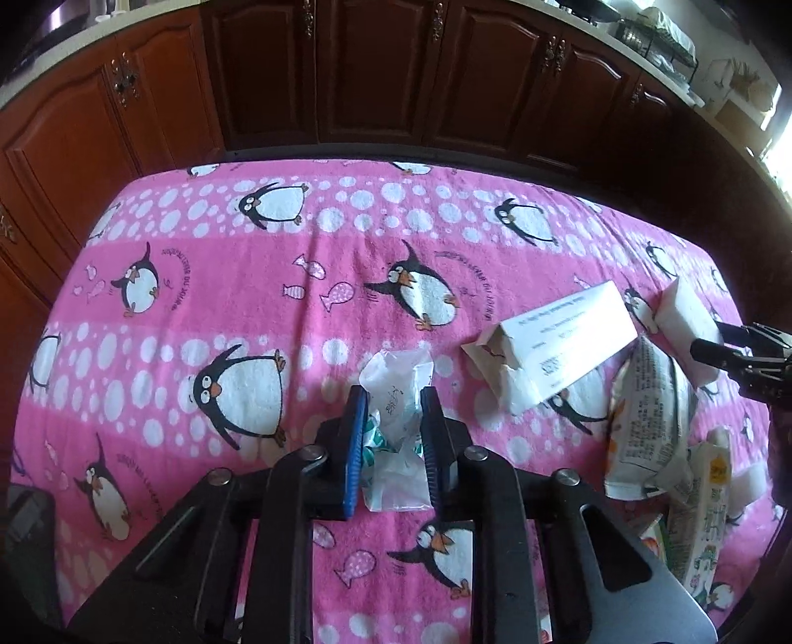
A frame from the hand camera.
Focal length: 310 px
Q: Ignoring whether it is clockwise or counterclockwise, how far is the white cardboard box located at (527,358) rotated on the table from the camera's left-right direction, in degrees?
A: About 21°
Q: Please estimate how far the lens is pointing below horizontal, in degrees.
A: About 61°
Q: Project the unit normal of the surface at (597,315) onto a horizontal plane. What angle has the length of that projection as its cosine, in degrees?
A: About 85°
